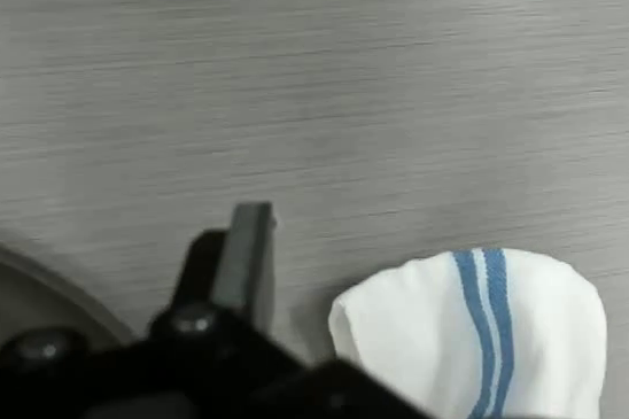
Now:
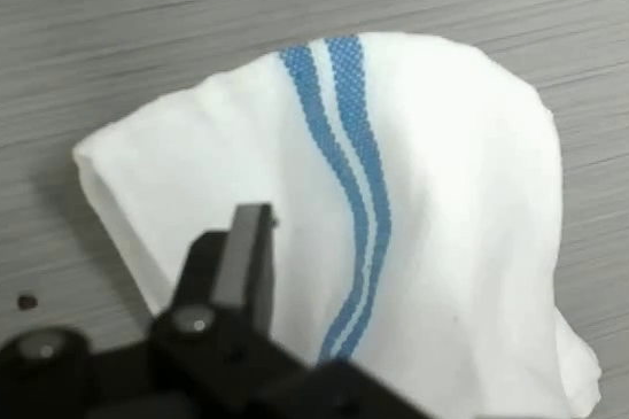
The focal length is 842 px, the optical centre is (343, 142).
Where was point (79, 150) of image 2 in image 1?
[337, 301]
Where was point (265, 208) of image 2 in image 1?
on the gripper
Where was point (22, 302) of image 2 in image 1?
hidden
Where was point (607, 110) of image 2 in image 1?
[628, 294]
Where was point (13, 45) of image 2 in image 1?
[294, 230]
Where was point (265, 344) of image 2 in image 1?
on the gripper
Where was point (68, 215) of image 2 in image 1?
[308, 333]
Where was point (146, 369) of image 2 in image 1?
on the gripper
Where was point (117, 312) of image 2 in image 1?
hidden
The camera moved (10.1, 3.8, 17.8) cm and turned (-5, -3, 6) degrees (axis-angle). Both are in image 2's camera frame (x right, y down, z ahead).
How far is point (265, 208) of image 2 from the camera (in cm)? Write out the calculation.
Same point in image 1: it moves with the camera, so can't triangulate
Depth ≈ 15.0 cm
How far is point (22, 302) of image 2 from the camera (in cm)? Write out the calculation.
Same point in image 1: hidden, so can't triangulate
Depth ≈ 26.8 cm
